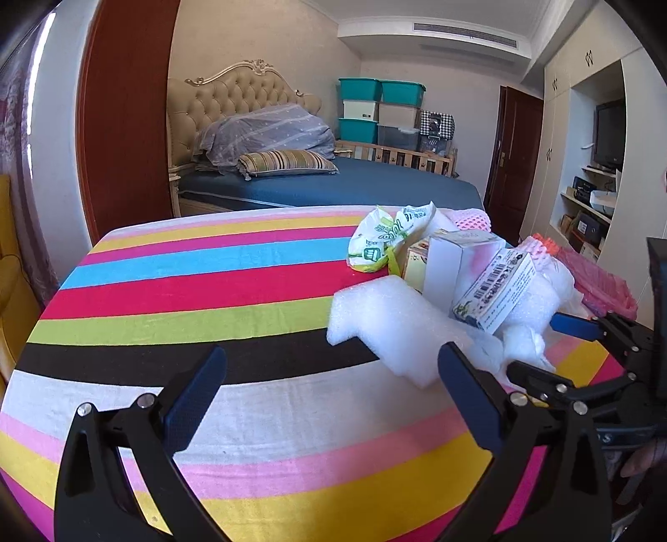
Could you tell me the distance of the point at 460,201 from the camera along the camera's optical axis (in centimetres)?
124.9

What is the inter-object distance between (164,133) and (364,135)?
3201 mm

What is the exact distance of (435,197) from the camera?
1.228 meters

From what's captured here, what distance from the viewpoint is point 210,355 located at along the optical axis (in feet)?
0.297

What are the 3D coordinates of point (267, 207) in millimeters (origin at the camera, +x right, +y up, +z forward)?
(-328, 330, 1226)

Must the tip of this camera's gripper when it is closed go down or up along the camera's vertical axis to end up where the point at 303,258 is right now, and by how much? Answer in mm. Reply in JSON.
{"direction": "up", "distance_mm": 54}

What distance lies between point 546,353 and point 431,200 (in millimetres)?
1106

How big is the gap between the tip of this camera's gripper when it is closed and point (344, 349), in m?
0.075

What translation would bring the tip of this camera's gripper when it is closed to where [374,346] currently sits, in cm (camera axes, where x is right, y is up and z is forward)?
(2.9, -1.5, 4.1)

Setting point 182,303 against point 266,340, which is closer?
point 266,340

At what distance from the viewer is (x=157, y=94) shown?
431mm

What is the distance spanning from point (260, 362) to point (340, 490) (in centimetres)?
11.1

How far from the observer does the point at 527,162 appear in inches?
106.06

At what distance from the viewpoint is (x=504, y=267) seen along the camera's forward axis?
0.566 ft

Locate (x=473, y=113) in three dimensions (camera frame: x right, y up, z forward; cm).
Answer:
(215.3, 246.1, 292.3)

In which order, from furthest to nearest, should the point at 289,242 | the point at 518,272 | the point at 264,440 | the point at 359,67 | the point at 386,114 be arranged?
the point at 359,67 → the point at 386,114 → the point at 289,242 → the point at 518,272 → the point at 264,440

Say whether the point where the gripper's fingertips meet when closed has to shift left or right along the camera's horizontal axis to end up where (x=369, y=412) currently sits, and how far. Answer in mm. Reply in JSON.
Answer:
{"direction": "right", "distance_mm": 25}

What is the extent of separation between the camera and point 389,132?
2995 millimetres

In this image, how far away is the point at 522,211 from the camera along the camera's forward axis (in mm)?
3013

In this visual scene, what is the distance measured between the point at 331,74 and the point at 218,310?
381.2 cm

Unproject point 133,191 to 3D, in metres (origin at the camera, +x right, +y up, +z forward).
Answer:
(-0.526, 0.217, 0.498)

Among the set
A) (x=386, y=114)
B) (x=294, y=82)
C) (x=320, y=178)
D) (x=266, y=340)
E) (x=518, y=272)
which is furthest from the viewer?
(x=386, y=114)

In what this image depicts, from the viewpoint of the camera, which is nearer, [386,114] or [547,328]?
[547,328]

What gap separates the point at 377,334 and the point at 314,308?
8.7 centimetres

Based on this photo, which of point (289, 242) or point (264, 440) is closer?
point (264, 440)

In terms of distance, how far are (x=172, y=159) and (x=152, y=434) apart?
80.02 inches

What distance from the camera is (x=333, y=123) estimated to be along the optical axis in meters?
3.209
